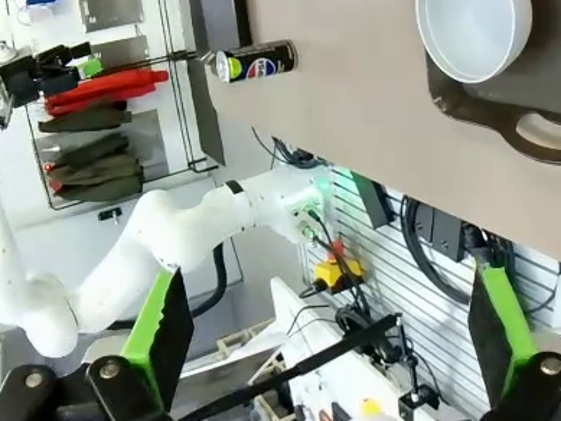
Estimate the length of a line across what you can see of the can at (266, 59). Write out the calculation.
Real size ≈ 12.5 cm
Opposite edges: (215, 68), (295, 55)
Size in the image = √((295 - 215)² + (68 - 55)²) = 81 px
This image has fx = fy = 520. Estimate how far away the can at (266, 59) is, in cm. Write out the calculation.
Distance from the camera = focal length × real size / size in the image = 520 × 12.5 / 81 = 80.2 cm
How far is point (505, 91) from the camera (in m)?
0.454
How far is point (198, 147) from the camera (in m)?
4.416
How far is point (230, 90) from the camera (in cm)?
112.5
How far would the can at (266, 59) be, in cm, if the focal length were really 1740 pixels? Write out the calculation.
Distance from the camera = focal length × real size / size in the image = 1740 × 12.5 / 81 = 268.5 cm
